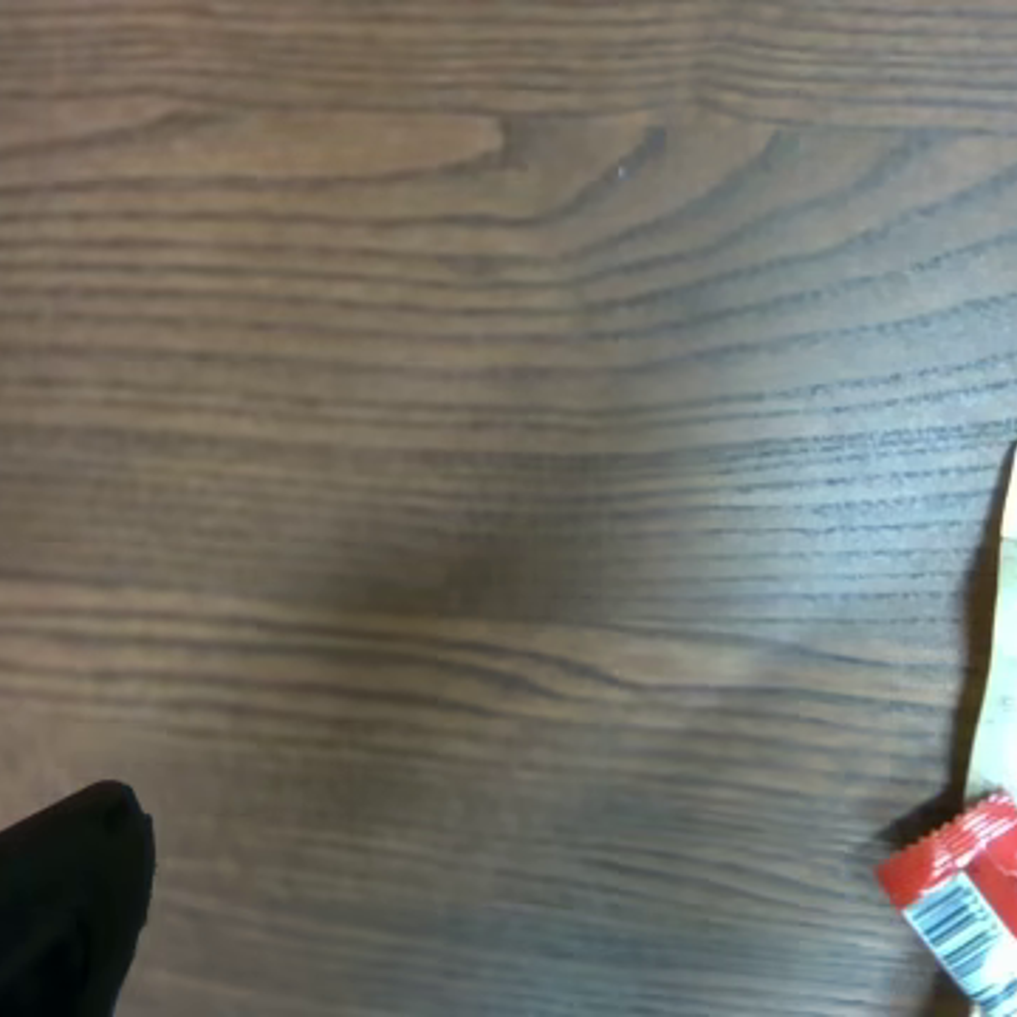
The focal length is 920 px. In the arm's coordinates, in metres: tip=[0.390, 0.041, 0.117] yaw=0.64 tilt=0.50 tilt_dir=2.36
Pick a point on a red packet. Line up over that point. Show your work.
Red packet: at (978, 891)
Going straight down, the gripper lands at: (660, 675)
Error right in the image ≈ 0.068 m
Error up in the image ≈ -0.042 m
Image right, in the arm's axes = (cos(yaw), sin(yaw)) = (cos(0.64), sin(0.64)) = (0.802, 0.597)
Image up, in the arm's axes = (-sin(yaw), cos(yaw)) = (-0.597, 0.802)
Move = error right * image right + error up * image up = 0.068 * (0.802, 0.597) + (-0.042) * (-0.597, 0.802) = (0.080, 0.007) m
Goal = tip + move = (0.390, 0.041) + (0.080, 0.007) = (0.470, 0.048) m
Distance to move = sqrt(0.080^2 + 0.007^2) = 0.080 m
Lined up before moving (within 0.02 m)? 0.080 >= 0.02, so no
